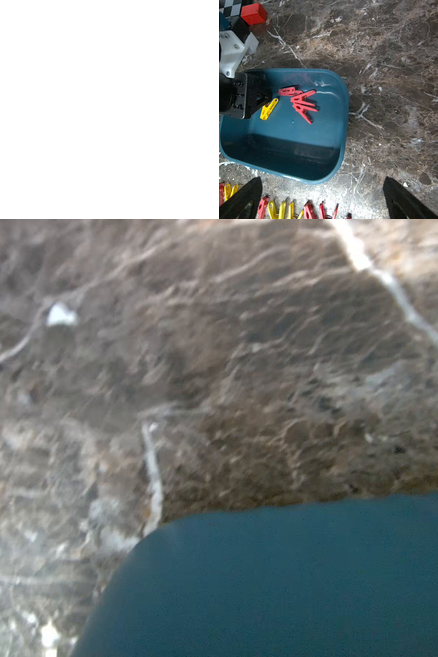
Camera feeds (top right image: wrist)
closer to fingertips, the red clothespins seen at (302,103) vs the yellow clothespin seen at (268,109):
The red clothespins
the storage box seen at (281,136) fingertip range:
19.8 cm
